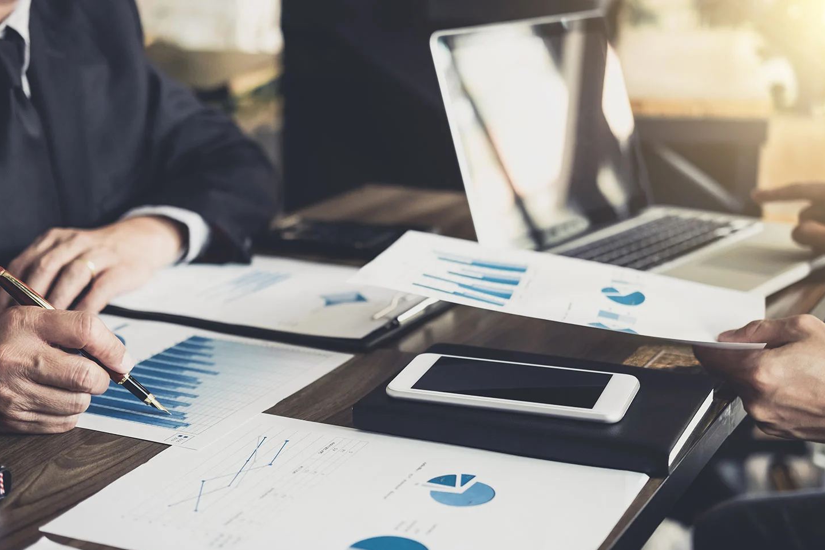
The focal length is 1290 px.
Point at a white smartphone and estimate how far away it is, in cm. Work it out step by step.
Location: (515, 387)
Endpoints: (395, 378), (633, 398)
Size in the image = √((633 − 395)² + (398 − 378)²) = 239 px
Actual size ≈ 13.2 cm
Depth = focal length × actual size / size in the image = 1290 × 13.2 / 239 = 71.2 cm
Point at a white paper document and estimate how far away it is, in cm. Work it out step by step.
Location: (563, 291)
Endpoints: (372, 261), (761, 316)
Size in the image = √((761 − 372)² + (316 − 261)²) = 393 px
Actual size ≈ 24.3 cm
Depth = focal length × actual size / size in the image = 1290 × 24.3 / 393 = 79.8 cm
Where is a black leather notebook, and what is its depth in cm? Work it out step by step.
Location: (555, 435)
Endpoints: (352, 416), (698, 419)
Size in the image = √((698 − 352)² + (419 − 416)²) = 346 px
Actual size ≈ 18.4 cm
Depth = focal length × actual size / size in the image = 1290 × 18.4 / 346 = 68.6 cm
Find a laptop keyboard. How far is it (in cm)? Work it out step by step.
Location: (657, 241)
Endpoints: (558, 254), (752, 222)
Size in the image = √((752 − 558)² + (254 − 222)²) = 197 px
Actual size ≈ 16.3 cm
Depth = focal length × actual size / size in the image = 1290 × 16.3 / 197 = 106.7 cm
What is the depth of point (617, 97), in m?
1.163
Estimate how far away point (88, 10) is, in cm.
110.3
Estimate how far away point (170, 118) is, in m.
1.170
